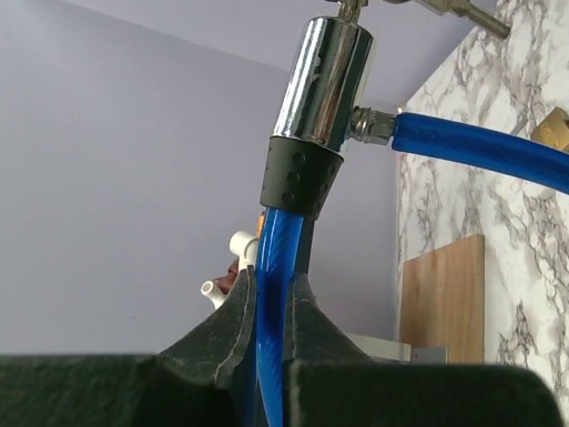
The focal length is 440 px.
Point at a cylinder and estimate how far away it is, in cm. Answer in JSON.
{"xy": [328, 77], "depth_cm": 12.8}
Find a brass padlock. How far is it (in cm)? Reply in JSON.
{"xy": [555, 132], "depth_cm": 56.4}
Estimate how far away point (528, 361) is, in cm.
54.1
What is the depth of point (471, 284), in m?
0.661
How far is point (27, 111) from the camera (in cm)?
81.0
